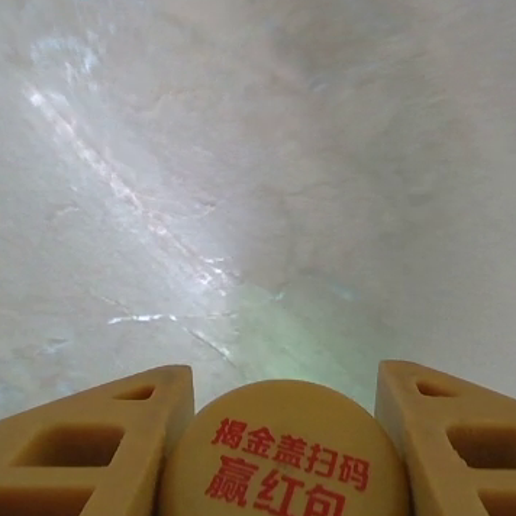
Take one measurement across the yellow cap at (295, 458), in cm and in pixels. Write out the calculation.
True size ≈ 2.9 cm
Edges: (170, 458), (396, 458)
Size in the image = 396 - 170 = 226 px
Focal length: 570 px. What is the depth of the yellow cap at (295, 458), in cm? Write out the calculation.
Distance from the camera = focal length * true size / size in the image = 570 * 2.9 / 226 = 7.3 cm
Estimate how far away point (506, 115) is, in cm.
17.3
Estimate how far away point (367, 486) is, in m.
0.066
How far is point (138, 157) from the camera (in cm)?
17.9
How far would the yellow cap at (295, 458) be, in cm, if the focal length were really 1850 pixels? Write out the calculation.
Distance from the camera = focal length * true size / size in the image = 1850 * 2.9 / 226 = 23.7 cm
